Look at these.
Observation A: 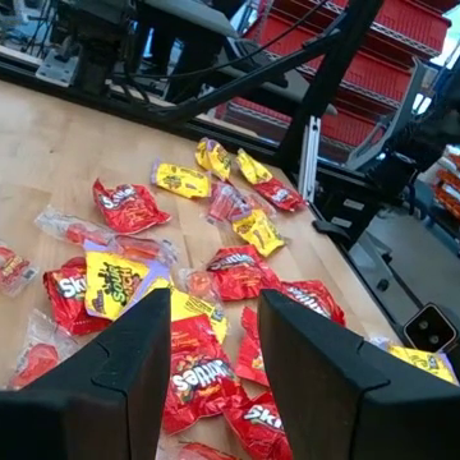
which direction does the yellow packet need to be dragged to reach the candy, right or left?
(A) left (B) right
(A) left
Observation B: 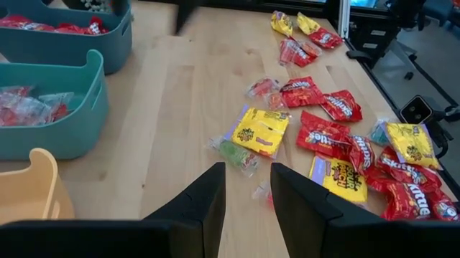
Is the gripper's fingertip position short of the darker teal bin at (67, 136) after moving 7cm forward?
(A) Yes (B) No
(A) Yes
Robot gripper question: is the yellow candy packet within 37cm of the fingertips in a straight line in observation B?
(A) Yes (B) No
(A) Yes
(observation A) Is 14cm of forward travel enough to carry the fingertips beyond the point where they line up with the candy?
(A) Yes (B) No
(B) No
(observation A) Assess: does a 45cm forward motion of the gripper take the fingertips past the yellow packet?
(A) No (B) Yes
(B) Yes
